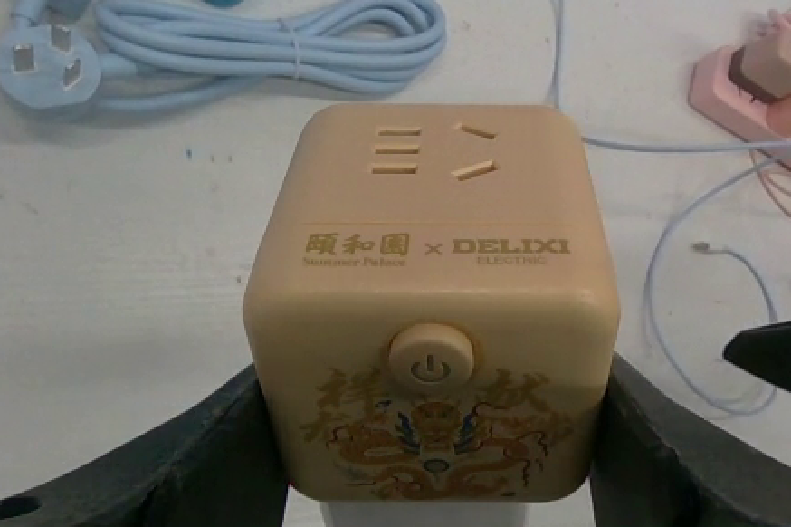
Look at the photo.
**Before I do anything, I need to know how wide the beige cube socket at <433, 308> is. Measure in cm. A rough figure will do.**
5 cm

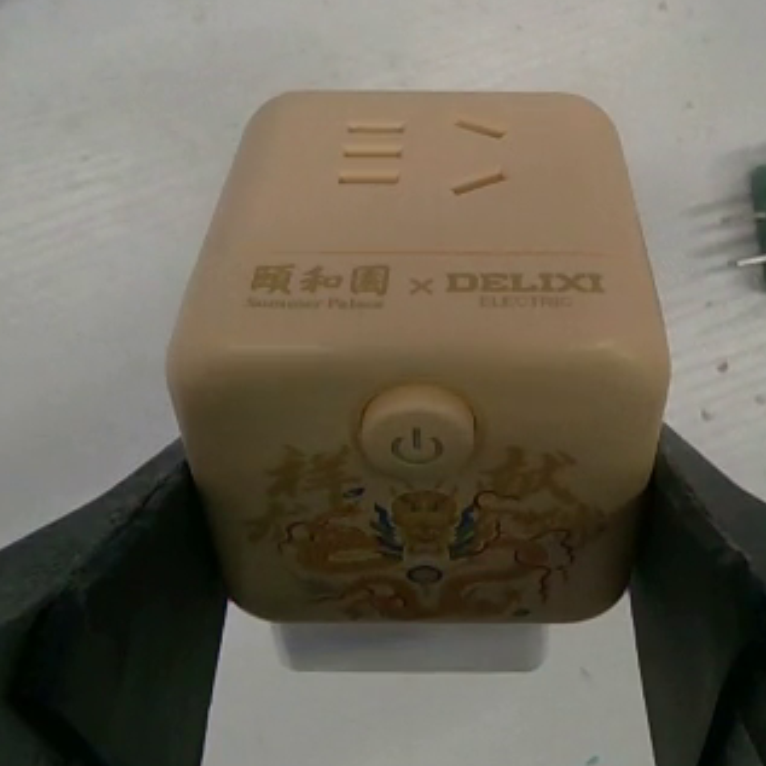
**Before I do anything, I need to know how wide the tan socket at <416, 358> is. Measure in cm. A rough figure will do.**
5 cm

